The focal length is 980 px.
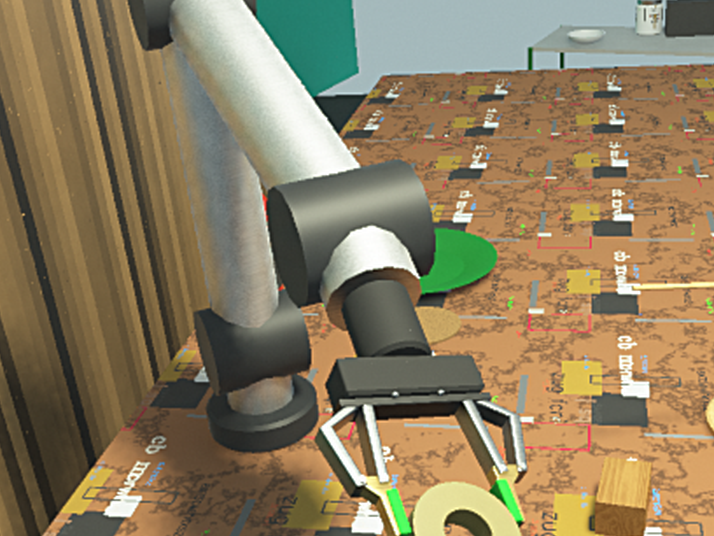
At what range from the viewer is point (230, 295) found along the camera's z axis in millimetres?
1006

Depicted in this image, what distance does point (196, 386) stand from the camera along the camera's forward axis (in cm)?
119.5

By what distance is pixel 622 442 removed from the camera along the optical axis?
3.311 feet

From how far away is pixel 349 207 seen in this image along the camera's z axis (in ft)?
2.337

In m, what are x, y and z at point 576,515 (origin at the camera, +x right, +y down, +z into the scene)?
(0.208, 0.234, 0.910)

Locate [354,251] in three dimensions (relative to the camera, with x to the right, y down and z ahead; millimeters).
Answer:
(-2, -12, 697)

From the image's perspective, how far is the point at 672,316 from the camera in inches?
48.99

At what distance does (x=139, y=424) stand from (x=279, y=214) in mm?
488

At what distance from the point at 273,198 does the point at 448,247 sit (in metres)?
0.774

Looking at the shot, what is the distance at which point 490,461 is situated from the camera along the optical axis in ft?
2.072

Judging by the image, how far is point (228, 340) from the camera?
1008 millimetres

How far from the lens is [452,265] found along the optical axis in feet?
4.712

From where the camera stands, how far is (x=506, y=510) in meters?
0.601

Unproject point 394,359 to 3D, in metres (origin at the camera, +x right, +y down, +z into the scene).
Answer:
(0.025, 0.062, 0.656)
